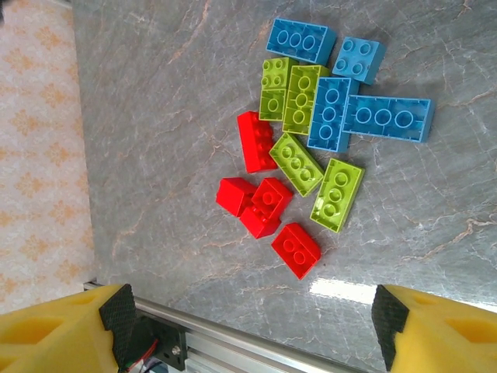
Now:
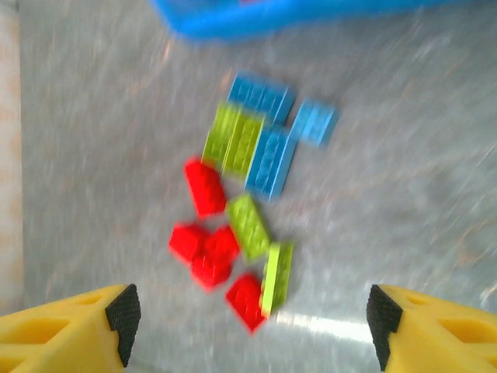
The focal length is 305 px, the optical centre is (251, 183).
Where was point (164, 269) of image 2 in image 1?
[214, 226]
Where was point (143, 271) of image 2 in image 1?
[194, 230]
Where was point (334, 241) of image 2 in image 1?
[383, 181]
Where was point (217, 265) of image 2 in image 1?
[264, 214]
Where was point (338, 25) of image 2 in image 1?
out of view
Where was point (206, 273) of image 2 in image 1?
[253, 222]
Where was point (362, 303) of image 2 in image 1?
[415, 242]
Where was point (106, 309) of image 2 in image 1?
on the gripper
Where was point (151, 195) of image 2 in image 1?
[199, 156]
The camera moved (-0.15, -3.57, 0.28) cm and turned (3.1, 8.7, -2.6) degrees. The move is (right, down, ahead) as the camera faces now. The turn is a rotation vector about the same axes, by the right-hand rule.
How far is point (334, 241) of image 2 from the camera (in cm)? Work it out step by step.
Same point in image 1: (383, 181)
Lens distortion: small
Without the rotation = (383, 181) rotated by (-3.1, -8.7, 2.6) degrees = (331, 202)
Shift in y = 202 - 241 = -39 px
Pixels from centre = 202 - 183 = 19 px
Depth = (focal length × move down - pixels from centre × move ahead) / shift = (305 × (-3.57) - 19 × 0.28) / (-39) = (-1088.85 - 5.32) / (-39) = -1094.17 / (-39) = 28.1 cm
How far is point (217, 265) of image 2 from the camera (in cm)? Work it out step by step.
Same point in image 1: (264, 214)
Lens distortion: small
Without the rotation = (264, 214) rotated by (-3.1, -8.7, 2.6) degrees = (216, 231)
Shift in y = 231 - 265 = -34 px
Pixels from centre = 231 - 183 = 48 px
Depth = (focal length × move down - pixels from centre × move ahead) / shift = (305 × (-3.57) - 48 × 0.28) / (-34) = (-1088.85 - 13.44) / (-34) = -1102.29 / (-34) = 32.4 cm
